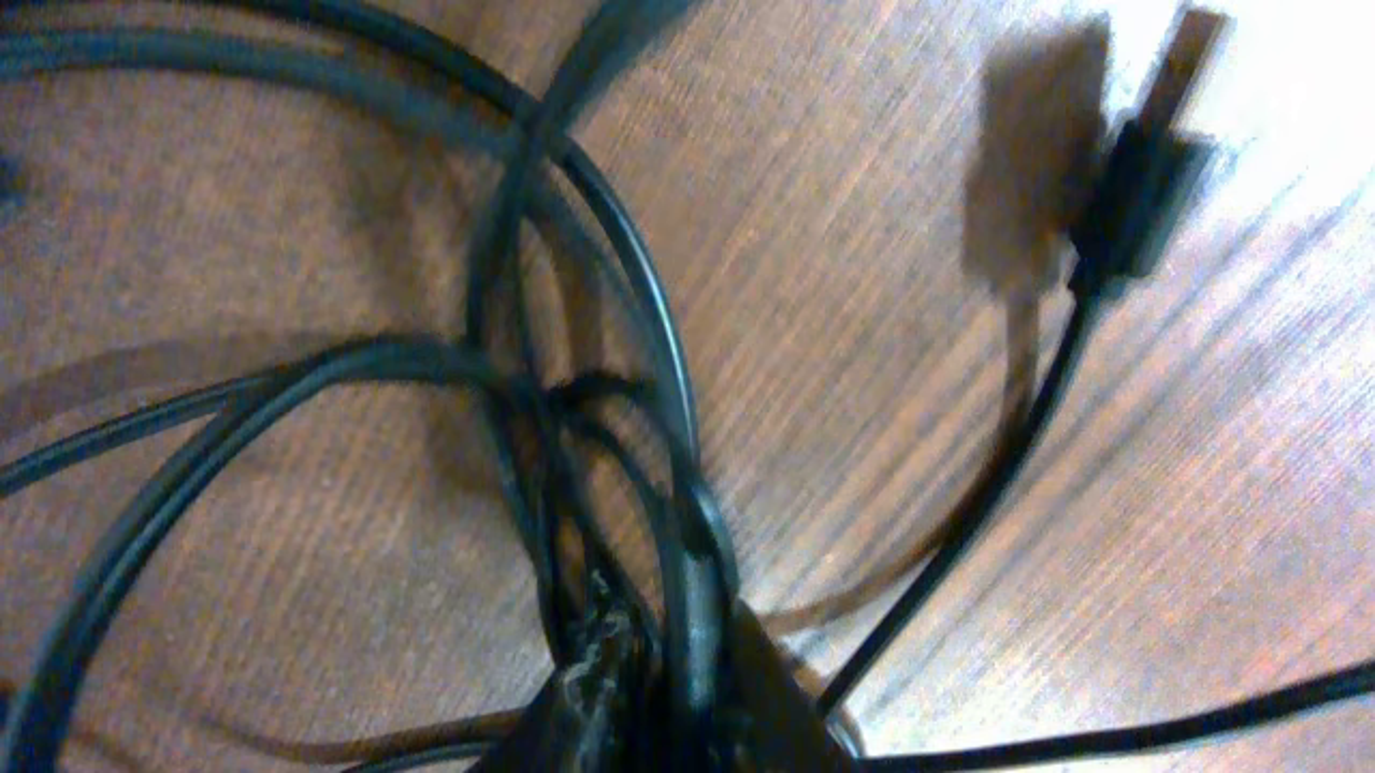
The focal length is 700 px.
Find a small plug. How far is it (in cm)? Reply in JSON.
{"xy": [1152, 170], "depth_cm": 8.4}
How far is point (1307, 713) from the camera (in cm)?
14.3
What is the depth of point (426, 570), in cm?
10.8
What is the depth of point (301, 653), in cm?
11.3
